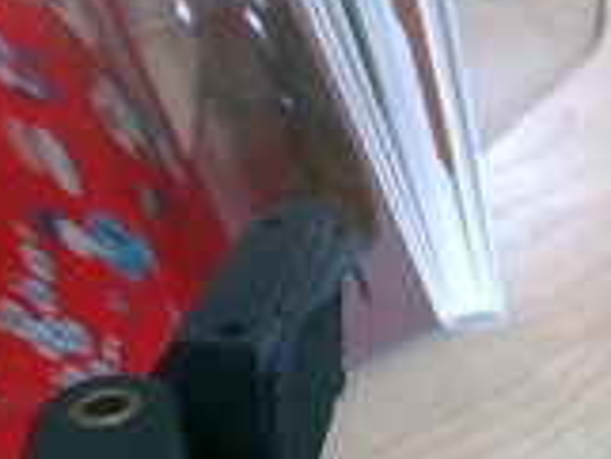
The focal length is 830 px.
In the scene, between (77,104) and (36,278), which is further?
(77,104)

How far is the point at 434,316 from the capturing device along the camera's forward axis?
0.572ft

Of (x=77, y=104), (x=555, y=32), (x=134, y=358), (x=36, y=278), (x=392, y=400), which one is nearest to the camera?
(x=36, y=278)

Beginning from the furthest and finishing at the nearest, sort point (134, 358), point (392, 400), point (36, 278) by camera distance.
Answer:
point (392, 400)
point (134, 358)
point (36, 278)

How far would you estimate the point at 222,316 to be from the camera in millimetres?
79

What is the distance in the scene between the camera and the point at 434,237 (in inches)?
6.97

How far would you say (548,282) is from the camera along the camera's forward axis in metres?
0.328

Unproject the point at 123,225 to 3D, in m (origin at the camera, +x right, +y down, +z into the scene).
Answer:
(-0.045, -0.001, 0.222)

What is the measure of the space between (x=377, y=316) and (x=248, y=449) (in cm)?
13.0

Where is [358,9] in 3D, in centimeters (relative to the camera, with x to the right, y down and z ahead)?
(1.3, -5.0, 18.9)

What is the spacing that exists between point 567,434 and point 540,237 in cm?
8.1

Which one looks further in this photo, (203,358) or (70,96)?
(70,96)

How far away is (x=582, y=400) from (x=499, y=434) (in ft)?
0.130

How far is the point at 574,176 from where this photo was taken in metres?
0.345

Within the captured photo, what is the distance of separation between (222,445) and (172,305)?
0.492 feet

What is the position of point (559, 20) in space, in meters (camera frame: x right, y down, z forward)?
(0.068, -0.056, 0.212)

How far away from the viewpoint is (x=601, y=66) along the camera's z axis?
0.365m

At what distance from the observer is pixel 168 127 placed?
30.5 cm

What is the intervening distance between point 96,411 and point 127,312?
0.408 feet

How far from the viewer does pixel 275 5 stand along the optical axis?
0.200 metres

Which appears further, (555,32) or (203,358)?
(555,32)

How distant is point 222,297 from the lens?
8.3 centimetres

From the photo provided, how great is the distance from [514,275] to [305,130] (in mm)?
152
